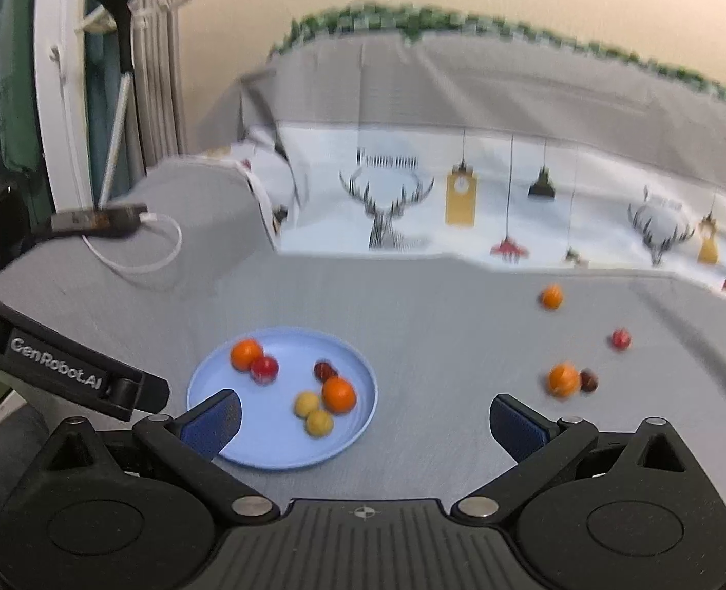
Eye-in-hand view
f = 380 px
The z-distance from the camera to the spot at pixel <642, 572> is 3.2 cm.
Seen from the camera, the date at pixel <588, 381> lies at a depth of 39.8 cm.
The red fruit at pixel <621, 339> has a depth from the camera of 46.0 cm.
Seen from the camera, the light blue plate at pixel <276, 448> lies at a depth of 33.8 cm.
